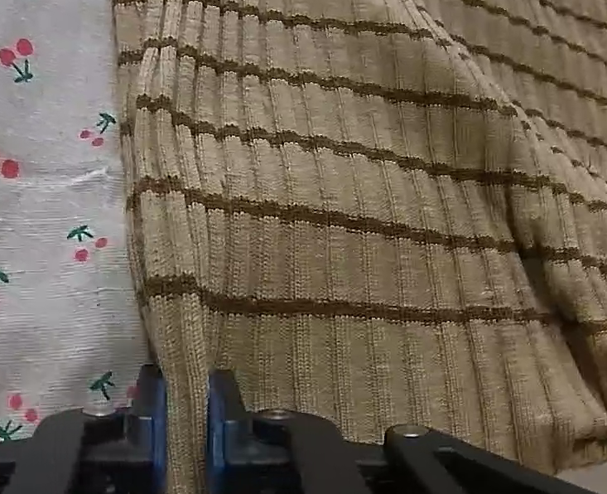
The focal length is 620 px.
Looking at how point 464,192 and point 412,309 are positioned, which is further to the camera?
point 464,192

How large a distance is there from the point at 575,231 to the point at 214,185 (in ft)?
0.451

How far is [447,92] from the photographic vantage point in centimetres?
22.2

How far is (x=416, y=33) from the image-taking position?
0.226 m

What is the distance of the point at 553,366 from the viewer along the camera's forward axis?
0.201 meters

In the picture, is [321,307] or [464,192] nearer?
[321,307]

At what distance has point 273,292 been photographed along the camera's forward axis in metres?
0.174

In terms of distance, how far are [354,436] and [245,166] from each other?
3.34 inches

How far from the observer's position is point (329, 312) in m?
0.180

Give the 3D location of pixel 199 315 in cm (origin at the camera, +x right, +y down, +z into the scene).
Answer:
(-2.7, 1.8, 15.9)

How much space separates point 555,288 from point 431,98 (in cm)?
8.2

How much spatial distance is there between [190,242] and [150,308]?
2.1 cm

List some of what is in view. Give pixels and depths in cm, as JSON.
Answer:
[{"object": "beige sweater", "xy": [387, 128], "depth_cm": 21.3}]

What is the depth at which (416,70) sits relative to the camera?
220 millimetres

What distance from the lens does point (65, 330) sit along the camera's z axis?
0.156 meters

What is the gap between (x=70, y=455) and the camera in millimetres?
83

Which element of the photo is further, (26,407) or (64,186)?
(64,186)

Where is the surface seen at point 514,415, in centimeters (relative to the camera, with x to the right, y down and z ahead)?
(7.1, 5.4, 19.1)
